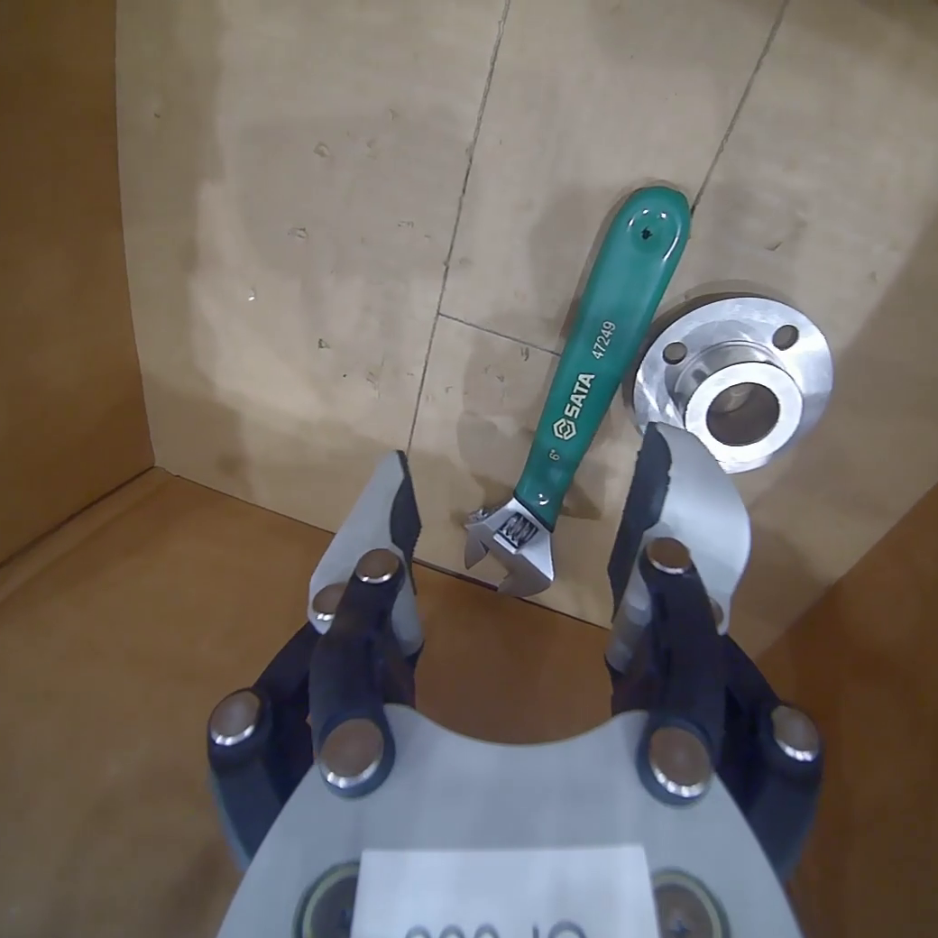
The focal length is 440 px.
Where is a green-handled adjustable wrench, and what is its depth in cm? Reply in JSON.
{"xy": [644, 243], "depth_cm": 11.2}
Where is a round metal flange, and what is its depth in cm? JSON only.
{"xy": [744, 372], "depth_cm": 11.1}
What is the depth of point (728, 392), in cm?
12.6
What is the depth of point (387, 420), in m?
0.161
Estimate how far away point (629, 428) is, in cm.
14.4
